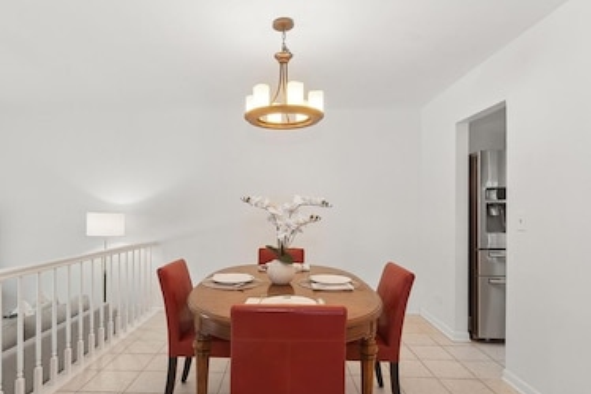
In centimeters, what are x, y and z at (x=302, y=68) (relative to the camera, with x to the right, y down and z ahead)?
(4, -107, 331)

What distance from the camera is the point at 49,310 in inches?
106

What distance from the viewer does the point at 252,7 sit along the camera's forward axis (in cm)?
229

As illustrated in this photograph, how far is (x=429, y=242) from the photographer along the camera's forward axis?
4.35 meters

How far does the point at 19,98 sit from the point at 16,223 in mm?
1464

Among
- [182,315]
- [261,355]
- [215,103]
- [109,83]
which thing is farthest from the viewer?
[215,103]

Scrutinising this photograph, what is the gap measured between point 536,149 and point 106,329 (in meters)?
3.69

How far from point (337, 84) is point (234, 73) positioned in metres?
1.00

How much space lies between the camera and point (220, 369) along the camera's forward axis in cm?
290

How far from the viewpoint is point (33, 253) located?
4.33m

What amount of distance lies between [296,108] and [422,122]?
2.71 meters

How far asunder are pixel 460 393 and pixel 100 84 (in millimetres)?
3949

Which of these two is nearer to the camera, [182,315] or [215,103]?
[182,315]

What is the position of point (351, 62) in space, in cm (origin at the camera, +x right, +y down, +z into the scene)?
(43, -108, 323)

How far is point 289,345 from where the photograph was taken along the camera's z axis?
144 centimetres

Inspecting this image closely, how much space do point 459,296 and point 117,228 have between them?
348 cm

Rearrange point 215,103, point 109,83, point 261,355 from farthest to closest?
point 215,103 → point 109,83 → point 261,355

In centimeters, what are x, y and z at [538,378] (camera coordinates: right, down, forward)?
(152, 116, 254)

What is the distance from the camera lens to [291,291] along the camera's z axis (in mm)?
2261

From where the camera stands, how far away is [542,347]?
251 cm

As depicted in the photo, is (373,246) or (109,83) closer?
(109,83)

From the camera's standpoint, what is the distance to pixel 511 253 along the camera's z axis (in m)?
2.89

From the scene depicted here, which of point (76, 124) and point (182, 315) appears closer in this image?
point (182, 315)
